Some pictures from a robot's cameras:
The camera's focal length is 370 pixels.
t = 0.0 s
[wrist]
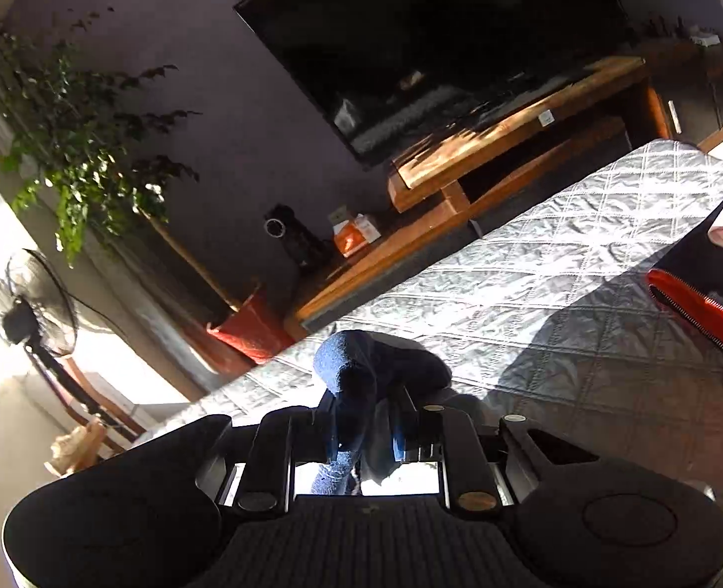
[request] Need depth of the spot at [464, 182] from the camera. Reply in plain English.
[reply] It's 911 mm away.
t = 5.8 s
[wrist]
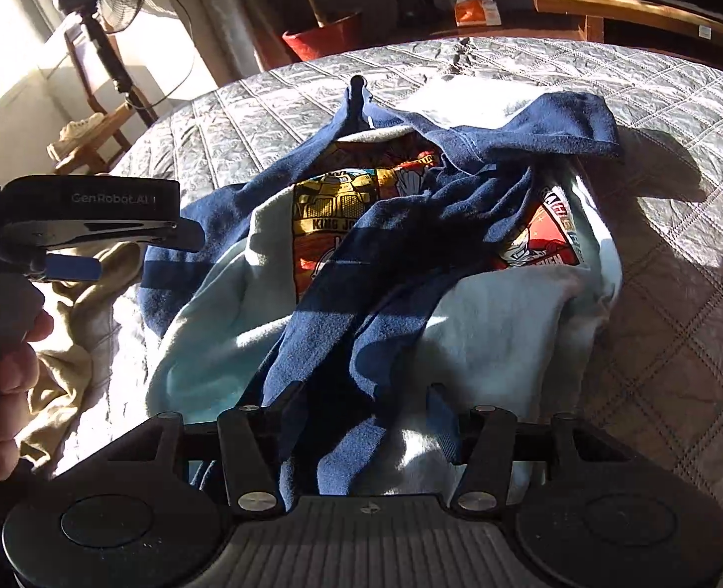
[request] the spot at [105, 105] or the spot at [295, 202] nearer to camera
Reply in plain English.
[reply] I'd say the spot at [295, 202].
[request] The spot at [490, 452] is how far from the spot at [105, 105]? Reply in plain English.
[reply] 1893 mm or so.
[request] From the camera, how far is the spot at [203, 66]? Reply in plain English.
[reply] Looks like 982 mm.
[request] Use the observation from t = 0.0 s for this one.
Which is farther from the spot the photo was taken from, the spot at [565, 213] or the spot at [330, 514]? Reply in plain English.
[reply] The more distant is the spot at [565, 213].
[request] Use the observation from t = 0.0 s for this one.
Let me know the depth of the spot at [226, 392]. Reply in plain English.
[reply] Around 619 mm.
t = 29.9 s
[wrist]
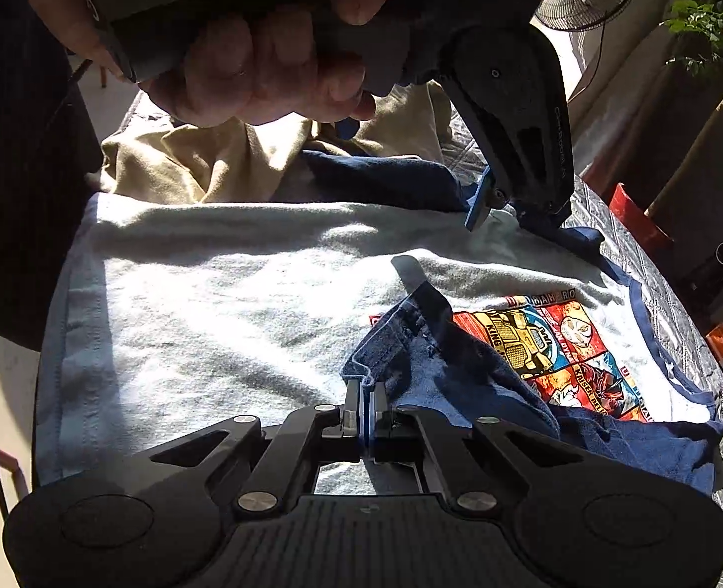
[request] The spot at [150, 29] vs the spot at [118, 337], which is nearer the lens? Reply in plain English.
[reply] The nearer one is the spot at [150, 29].
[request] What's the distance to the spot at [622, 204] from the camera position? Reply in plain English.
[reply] Its depth is about 814 mm.
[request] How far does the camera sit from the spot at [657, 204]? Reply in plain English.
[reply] 778 mm from the camera.
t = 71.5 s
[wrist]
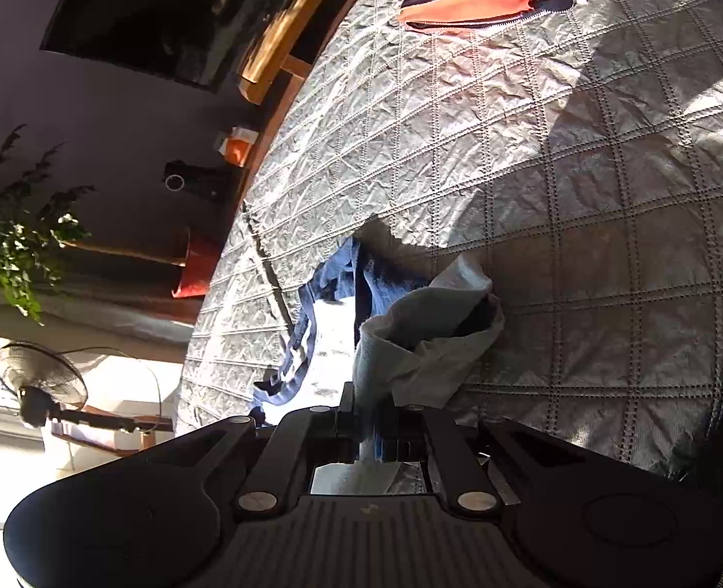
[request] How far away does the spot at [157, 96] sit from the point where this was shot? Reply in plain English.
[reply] About 901 mm from the camera.
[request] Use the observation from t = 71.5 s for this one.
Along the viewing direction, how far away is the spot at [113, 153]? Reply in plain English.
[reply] Around 939 mm.
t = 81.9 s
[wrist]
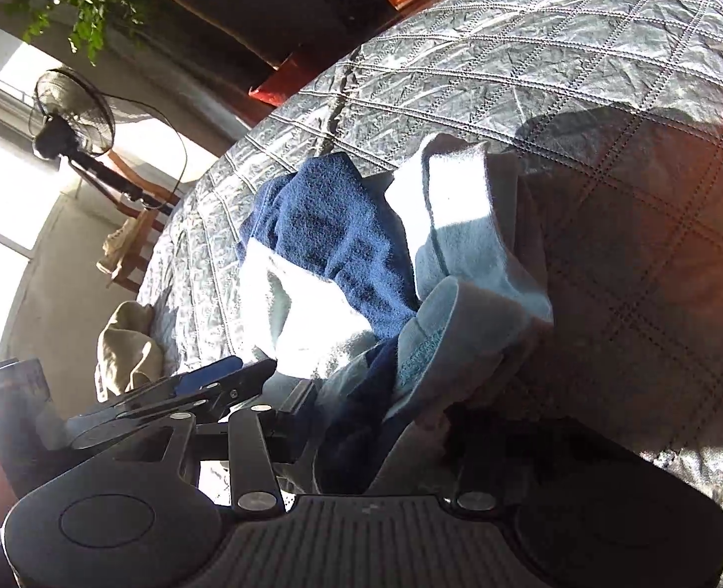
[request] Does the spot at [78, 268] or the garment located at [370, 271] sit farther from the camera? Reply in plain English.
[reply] The spot at [78, 268] lies farther out.
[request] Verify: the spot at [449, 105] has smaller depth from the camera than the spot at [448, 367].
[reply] No
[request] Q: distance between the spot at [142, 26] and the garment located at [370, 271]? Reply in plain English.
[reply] The distance is about 1228 mm.
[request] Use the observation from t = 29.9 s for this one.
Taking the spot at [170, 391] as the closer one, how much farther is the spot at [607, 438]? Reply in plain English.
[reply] The spot at [607, 438] sits 47 mm further back.
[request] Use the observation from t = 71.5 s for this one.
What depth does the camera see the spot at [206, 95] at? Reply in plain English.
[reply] Roughly 979 mm.
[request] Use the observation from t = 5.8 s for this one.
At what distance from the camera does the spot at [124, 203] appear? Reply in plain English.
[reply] It's 130 mm away.
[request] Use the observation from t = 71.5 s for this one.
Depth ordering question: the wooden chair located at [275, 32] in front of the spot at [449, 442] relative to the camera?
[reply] No
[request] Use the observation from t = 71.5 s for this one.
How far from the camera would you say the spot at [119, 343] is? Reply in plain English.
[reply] Estimated at 1193 mm.
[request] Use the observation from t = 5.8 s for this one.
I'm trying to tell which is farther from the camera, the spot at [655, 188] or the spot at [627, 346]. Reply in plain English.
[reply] The spot at [655, 188] sits farther back.
